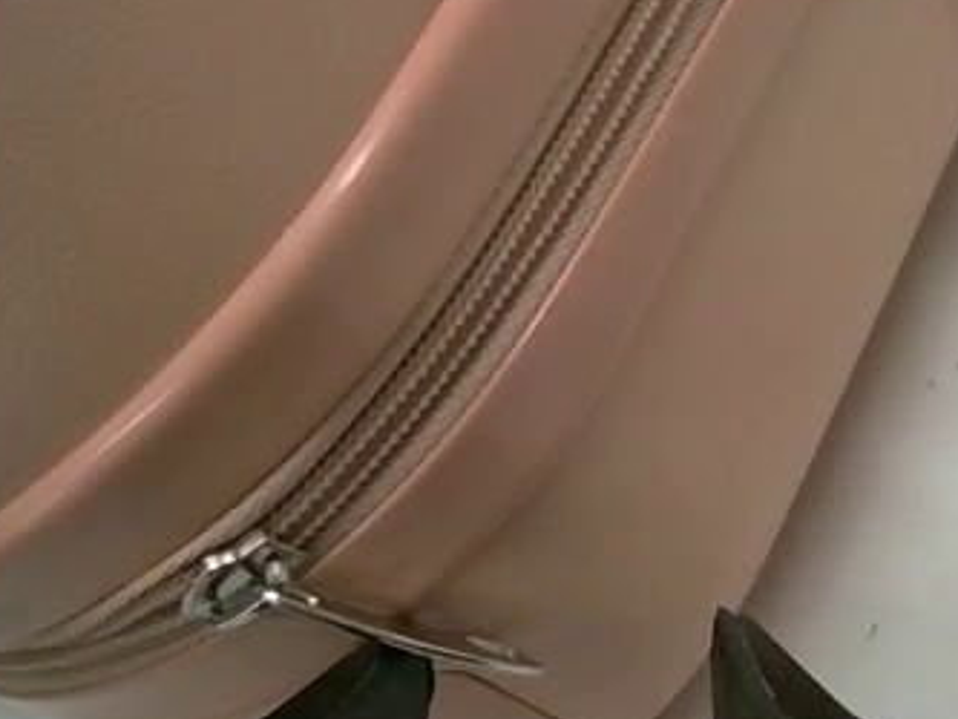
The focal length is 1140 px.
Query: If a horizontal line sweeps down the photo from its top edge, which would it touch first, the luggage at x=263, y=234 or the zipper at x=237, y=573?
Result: the luggage
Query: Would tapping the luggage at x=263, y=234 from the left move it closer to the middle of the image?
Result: yes
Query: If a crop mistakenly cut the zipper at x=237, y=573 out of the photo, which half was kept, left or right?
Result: right
